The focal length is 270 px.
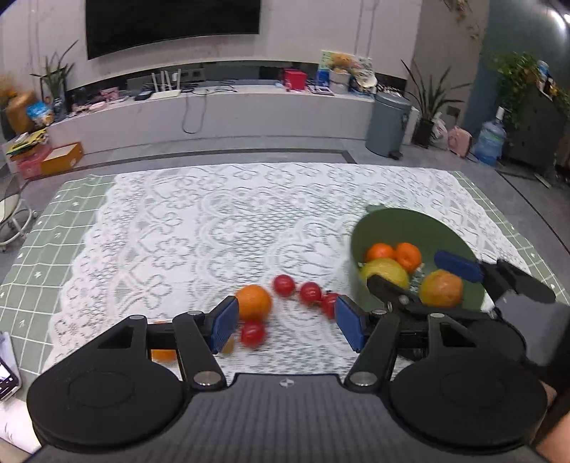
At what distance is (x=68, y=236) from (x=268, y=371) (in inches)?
17.45

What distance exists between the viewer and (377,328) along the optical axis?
8.9 cm

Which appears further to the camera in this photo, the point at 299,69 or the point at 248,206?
the point at 299,69

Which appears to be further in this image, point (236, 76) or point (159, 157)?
point (236, 76)

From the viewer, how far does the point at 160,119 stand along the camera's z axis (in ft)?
4.828

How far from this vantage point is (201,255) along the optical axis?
0.384 m

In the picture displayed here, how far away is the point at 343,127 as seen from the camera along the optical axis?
1.728 metres

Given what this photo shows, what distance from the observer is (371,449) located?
3.7 centimetres

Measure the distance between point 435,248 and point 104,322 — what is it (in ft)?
1.617

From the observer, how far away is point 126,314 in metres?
0.298

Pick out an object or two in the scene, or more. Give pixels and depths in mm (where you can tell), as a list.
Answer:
- green checked mat (53,228)
- deep green plastic bowl (402,228): 378 mm
- large yellow-green mango-like fruit (385,272)
- small red cherry tomato (253,334): 278 mm
- rounder orange-yellow fruit (441,289)
- round orange tangerine (254,302): 290 mm

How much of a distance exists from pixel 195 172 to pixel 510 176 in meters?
2.769

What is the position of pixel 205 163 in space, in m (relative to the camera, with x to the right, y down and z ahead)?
(-0.457, -0.419, 1.405)

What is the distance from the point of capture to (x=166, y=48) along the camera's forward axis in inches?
52.58

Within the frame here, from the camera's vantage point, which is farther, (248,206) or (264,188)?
(264,188)

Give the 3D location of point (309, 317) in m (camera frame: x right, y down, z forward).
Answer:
(0.029, 0.101, 0.325)

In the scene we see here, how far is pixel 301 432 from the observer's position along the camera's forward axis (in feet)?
0.142

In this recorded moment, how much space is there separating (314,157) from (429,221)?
4.139 ft
